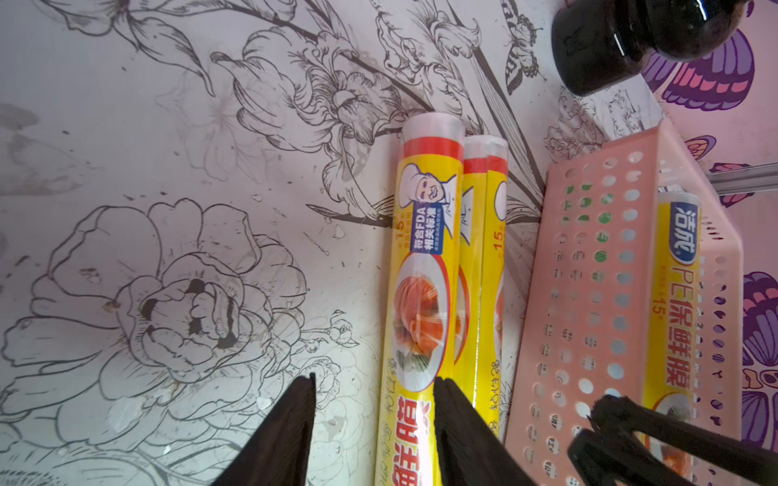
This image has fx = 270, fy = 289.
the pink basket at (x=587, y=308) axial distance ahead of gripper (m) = 0.095
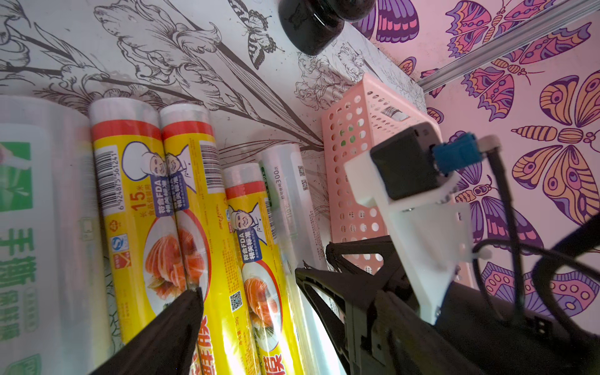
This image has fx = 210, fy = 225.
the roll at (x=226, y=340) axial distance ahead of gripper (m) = 0.022
